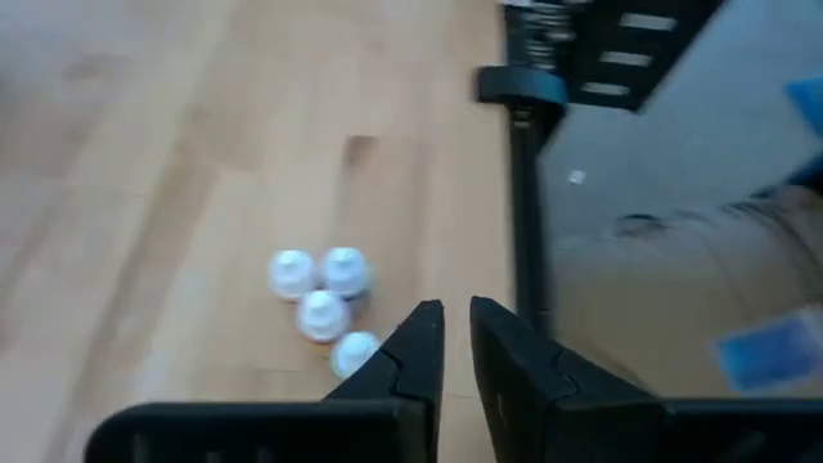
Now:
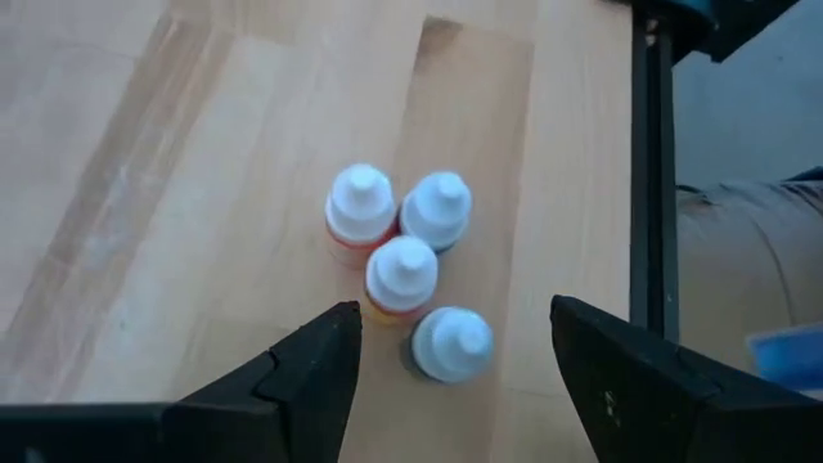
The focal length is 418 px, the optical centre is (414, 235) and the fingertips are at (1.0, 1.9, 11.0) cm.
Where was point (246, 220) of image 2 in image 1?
[229, 294]
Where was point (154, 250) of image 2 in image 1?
[168, 322]
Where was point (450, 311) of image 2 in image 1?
[350, 335]
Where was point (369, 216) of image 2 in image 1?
[295, 281]
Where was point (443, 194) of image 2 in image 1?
[338, 261]
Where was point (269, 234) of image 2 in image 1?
[244, 302]
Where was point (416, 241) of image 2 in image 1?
[324, 292]
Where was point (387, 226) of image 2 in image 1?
[312, 286]
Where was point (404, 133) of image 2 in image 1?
[337, 220]
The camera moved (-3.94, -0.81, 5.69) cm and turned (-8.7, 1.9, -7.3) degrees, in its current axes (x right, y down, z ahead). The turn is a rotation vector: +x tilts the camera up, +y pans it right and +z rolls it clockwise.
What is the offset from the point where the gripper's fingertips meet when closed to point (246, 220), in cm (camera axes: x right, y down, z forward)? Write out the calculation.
Same point in image 1: (229, 294)
Lens distortion: small
Without the rotation = (229, 294) rotated by (8.7, -1.9, 7.3) degrees = (211, 206)
Disparity in x = 211 - 246 = -35 px
Pixels from centre = 211 - 414 = -203 px
Depth = (focal length · move right - pixels from centre · move ahead) / disparity = (418 · (-3.94) - (-203) · 5.69) / (-35) = (-1646.92 - (-1155.07)) / (-35) = -491.85 / (-35) = 14.1 cm
Right of the camera = (x - centre x) · depth / focal length = (246 - 414) · 14.1 / 418 = -5.7 cm
Down from the camera = (y - centre y) · depth / focal length = (220 - 235) · 14.1 / 418 = -0.5 cm
Offset = (right, down, depth) - fingertips = (-5.7, -0.5, 14.1) - (1.0, 1.9, 11.0) = (-6.7, -2.4, 3.1) cm
Between the fingers? no
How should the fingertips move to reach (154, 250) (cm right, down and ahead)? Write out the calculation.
Same point in image 1: (168, 322)
Lens distortion: small
Without the rotation = (168, 322) rotated by (8.7, -1.9, 7.3) degrees = (148, 226)
Disparity in y = 226 - 250 = -24 px
Pixels from centre = 226 - 235 = -9 px
Depth = (focal length · move down - pixels from centre · move ahead) / disparity = (418 · (-0.81) - (-9) · 5.69) / (-24) = (-338.58 - (-51.21)) / (-24) = -287.37 / (-24) = 12.0 cm
Right of the camera = (x - centre x) · depth / focal length = (154 - 414) · 12.0 / 418 = -7.5 cm
Down from the camera = (y - centre y) · depth / focal length = (250 - 235) · 12.0 / 418 = 0.4 cm
Offset = (right, down, depth) - fingertips = (-7.5, 0.4, 12.0) - (1.0, 1.9, 11.0) = (-8.5, -1.5, 1.0) cm
Between the fingers? no
